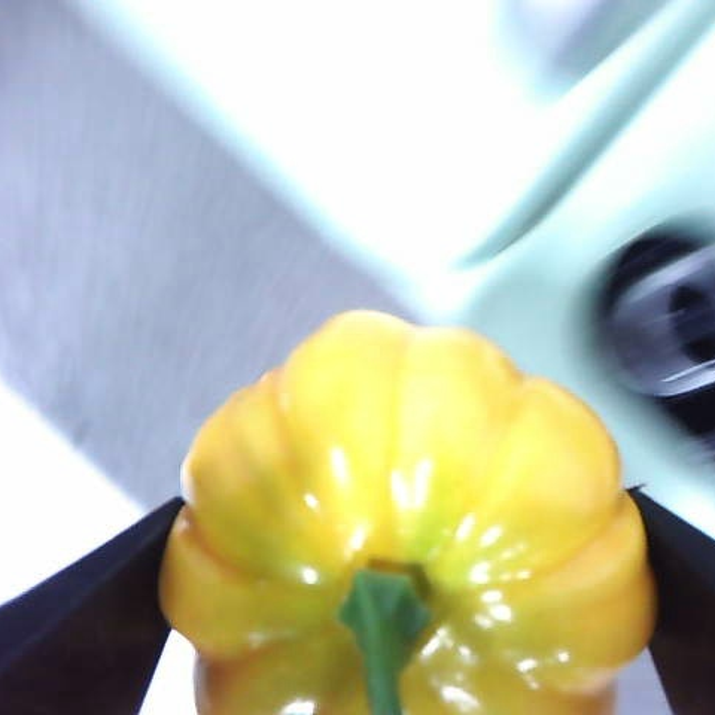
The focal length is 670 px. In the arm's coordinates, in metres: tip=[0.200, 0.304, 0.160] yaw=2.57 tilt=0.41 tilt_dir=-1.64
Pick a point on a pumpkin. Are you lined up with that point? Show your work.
Pumpkin: at (407, 523)
Where the gripper would land: (409, 517)
Offset right in the image ≈ 0.005 m
Offset up in the image ≈ 0.007 m
Image right, in the arm's axes = (cos(yaw), sin(yaw)) = (cos(2.57), sin(2.57)) = (-0.841, 0.541)
Image up, in the arm's axes = (-sin(yaw), cos(yaw)) = (-0.541, -0.841)
Move = offset right · image right + offset up · image up = 0.005 · (-0.841, 0.541) + 0.007 · (-0.541, -0.841) = (-0.008, -0.003) m
Goal = tip + move = (0.200, 0.304) + (-0.008, -0.003) = (0.192, 0.301) m
Distance to move = √((-0.008)² + (-0.003)²) = 0.009 m
Lined up (within 0.02 m)? 0.009 < 0.02, so yes
